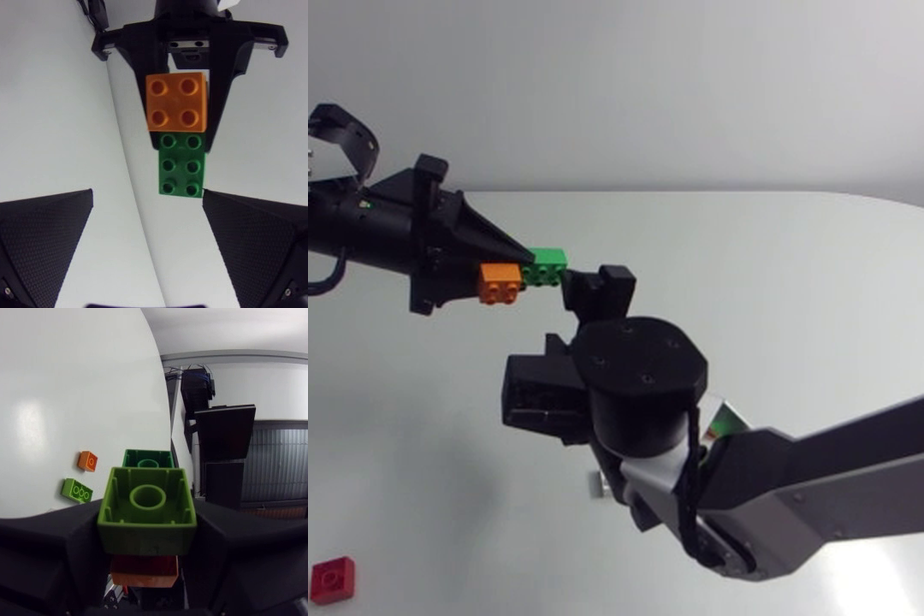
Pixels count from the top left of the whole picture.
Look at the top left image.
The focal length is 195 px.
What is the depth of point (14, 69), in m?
0.24
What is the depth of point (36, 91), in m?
0.29
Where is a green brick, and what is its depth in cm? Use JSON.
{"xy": [181, 173], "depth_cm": 12.7}
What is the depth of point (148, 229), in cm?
67.0
